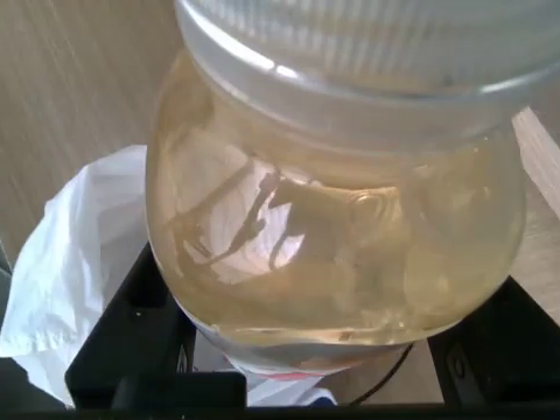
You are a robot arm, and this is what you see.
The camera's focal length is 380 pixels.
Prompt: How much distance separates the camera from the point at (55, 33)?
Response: 325 millimeters

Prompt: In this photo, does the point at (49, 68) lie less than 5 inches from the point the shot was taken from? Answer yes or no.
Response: no

